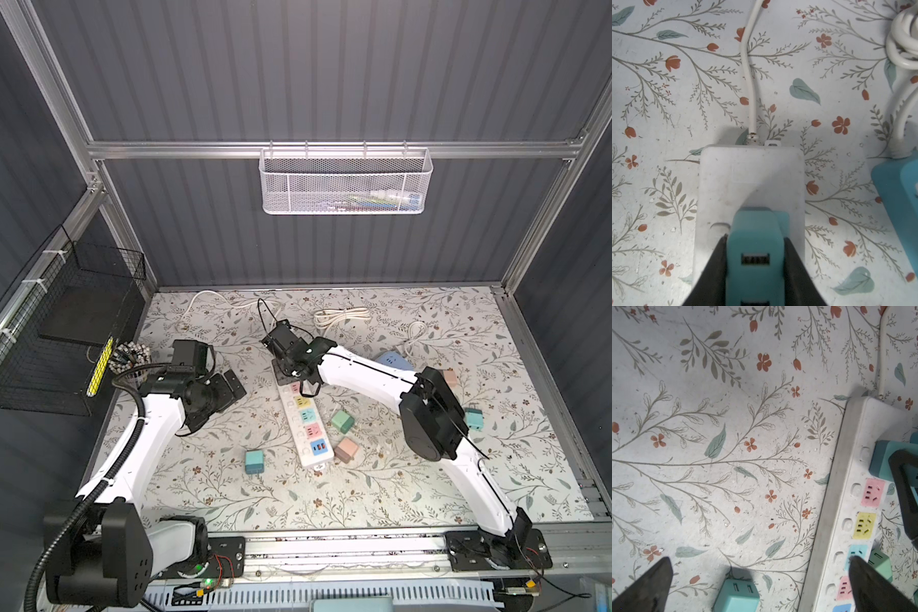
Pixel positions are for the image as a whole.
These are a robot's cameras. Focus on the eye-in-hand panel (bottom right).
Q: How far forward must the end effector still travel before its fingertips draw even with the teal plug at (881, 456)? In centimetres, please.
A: around 12.4 cm
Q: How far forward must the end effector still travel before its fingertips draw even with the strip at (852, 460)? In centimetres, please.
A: around 12.4 cm
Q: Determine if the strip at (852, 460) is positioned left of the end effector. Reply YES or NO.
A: NO
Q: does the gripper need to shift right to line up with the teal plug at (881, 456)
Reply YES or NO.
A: YES
